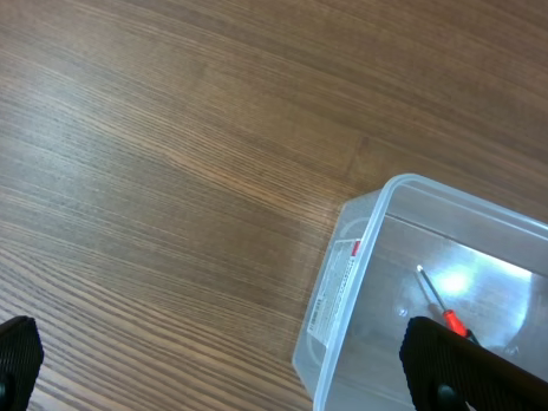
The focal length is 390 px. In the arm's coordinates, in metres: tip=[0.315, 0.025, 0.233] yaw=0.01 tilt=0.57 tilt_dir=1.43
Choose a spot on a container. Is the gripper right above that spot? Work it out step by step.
Container: pixel (514, 271)
Spot straight below the gripper: (197, 266)
Offset right in the picture ≈ 0.309 m
Offset up in the picture ≈ -0.004 m
Picture right, in the arm's axes = (cos(yaw), sin(yaw)) = (cos(0.01), sin(0.01)) = (1.000, 0.010)
Picture up, in the arm's axes = (-sin(yaw), cos(yaw)) = (-0.010, 1.000)
Move = offset right · picture right + offset up · picture up = 0.309 · (1.000, 0.010) + (-0.004) · (-0.010, 1.000) = (0.309, -0.001) m
Goal = tip + move = (0.315, 0.025) + (0.309, -0.001) = (0.624, 0.024) m
Length of the move = √(0.309² + (-0.001)²) = 0.309 m
Lined up (within 0.02 m)? 0.309 ≥ 0.02, so no
